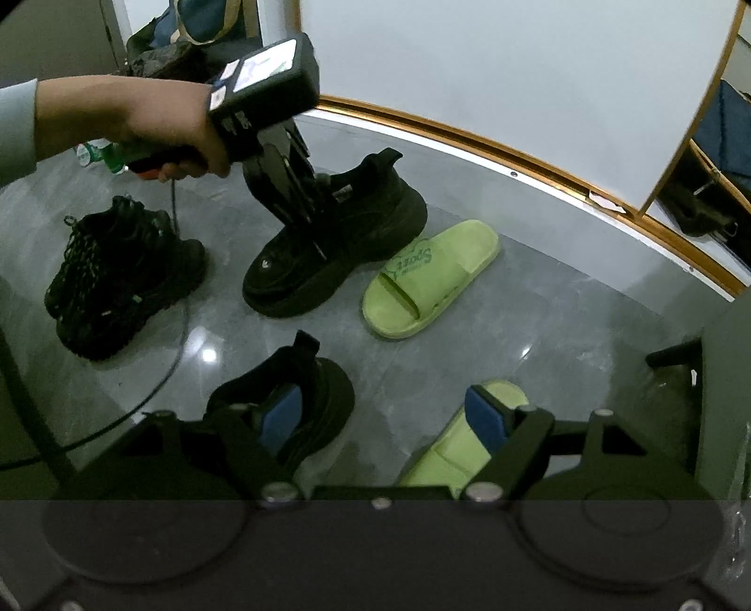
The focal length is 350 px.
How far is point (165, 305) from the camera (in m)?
0.460
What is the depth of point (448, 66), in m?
0.340
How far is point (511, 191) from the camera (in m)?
0.436
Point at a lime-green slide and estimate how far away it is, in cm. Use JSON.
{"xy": [426, 277], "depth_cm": 42.7}
